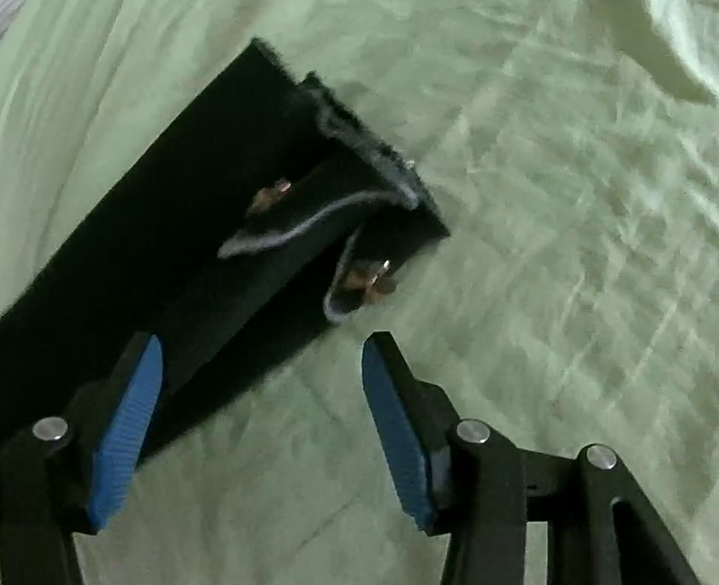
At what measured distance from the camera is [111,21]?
0.922 ft

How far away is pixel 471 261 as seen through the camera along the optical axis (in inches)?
5.46

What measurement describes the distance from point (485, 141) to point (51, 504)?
0.151 m

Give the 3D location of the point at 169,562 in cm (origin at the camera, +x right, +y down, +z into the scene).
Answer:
(-7.1, 11.7, 15.8)

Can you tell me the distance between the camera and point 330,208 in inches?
4.83

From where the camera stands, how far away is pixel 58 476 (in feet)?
0.208

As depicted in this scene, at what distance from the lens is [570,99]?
0.440 feet

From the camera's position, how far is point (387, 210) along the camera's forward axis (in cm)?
13.6

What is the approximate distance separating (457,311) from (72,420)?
0.106 metres

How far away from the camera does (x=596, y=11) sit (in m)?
0.133

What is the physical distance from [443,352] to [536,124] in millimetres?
79

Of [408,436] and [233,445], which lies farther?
[233,445]

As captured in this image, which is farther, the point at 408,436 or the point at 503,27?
the point at 503,27

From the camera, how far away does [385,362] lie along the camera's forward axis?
10.5 centimetres

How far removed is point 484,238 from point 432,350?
1.46 inches

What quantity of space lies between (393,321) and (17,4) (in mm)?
547

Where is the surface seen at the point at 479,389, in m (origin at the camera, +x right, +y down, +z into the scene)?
(0.035, 0.028, 0.129)

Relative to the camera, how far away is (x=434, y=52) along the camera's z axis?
6.26 inches

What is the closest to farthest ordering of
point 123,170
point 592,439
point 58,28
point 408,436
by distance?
point 408,436 < point 592,439 < point 123,170 < point 58,28

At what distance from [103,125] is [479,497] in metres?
0.283

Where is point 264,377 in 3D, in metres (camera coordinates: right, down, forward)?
(-0.032, 0.030, 0.156)

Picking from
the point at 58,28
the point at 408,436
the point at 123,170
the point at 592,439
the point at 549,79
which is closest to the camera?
the point at 408,436

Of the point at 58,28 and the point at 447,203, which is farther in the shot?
the point at 58,28
